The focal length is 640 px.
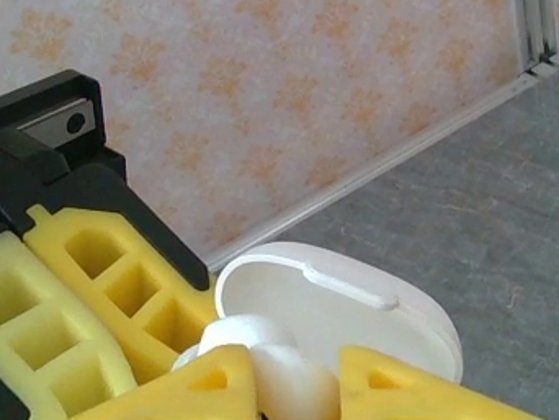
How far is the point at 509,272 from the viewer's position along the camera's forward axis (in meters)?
0.574

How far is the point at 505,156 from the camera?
68.0 cm

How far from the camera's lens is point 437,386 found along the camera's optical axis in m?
0.080

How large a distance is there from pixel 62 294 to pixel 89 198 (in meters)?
0.026

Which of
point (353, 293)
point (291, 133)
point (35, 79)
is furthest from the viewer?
point (291, 133)

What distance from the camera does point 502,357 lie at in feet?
1.704

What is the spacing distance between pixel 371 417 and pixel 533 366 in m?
0.482

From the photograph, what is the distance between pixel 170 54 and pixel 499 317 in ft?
1.323

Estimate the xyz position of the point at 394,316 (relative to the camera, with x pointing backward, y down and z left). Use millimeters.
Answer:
(-109, 18, -19)

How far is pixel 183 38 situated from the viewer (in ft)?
2.116

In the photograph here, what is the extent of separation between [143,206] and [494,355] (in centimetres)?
44.4

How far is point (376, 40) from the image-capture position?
0.737 metres

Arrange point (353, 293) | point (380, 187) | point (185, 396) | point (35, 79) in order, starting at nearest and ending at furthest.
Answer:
point (185, 396) < point (353, 293) < point (35, 79) < point (380, 187)

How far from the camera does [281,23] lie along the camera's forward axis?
0.680 meters

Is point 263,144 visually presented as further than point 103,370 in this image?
Yes

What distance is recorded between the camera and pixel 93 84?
17.6 centimetres

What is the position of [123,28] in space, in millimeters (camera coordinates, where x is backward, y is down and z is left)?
(-617, -178, 153)

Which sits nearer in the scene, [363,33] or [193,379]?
[193,379]

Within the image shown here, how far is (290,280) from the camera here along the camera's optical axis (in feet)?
0.381

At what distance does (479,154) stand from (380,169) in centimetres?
11.3

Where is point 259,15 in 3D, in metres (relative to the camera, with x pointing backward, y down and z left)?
(-0.664, -0.207, 0.022)

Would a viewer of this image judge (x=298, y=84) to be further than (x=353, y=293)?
Yes

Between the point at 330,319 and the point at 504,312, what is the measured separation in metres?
0.474
